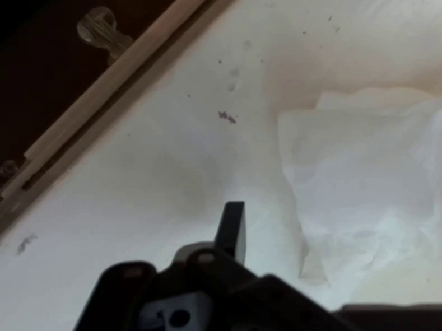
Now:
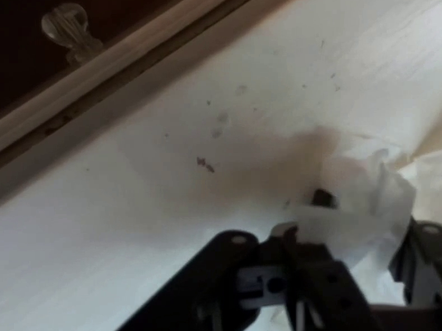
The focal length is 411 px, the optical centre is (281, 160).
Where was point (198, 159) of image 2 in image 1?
[220, 113]
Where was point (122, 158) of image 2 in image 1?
[155, 121]
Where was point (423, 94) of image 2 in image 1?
[426, 22]
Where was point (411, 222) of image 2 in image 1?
on the gripper
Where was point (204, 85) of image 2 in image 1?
[213, 47]
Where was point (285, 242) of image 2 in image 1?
on the gripper
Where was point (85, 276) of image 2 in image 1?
[144, 224]
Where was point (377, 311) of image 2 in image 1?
on the gripper
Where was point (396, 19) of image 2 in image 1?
out of view
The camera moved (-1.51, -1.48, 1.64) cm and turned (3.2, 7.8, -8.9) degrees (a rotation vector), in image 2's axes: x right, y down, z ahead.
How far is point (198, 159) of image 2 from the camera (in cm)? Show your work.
Match in image 1: (220, 113)
Lens distortion: small
Corrected for the turn = (220, 113) rotated by (-3.2, -7.8, 8.9) degrees = (169, 122)
Parallax in y = 122 - 159 = -37 px
Pixels from centre = 122 - 160 = -38 px
Depth = (focal length · move down - pixels from centre · move ahead) / parallax = (411 · (-1.48) - (-38) · 1.64) / (-37) = (-608.28 - (-62.32)) / (-37) = -545.96 / (-37) = 14.8 cm
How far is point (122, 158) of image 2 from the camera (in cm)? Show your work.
Match in image 1: (155, 121)
Lens distortion: small
Corrected for the turn = (155, 121) rotated by (-3.2, -7.8, 8.9) degrees = (98, 118)
Parallax in y = 118 - 158 = -40 px
Pixels from centre = 118 - 160 = -42 px
Depth = (focal length · move down - pixels from centre · move ahead) / parallax = (411 · (-1.48) - (-42) · 1.64) / (-40) = (-608.28 - (-68.88)) / (-40) = -539.4 / (-40) = 13.5 cm
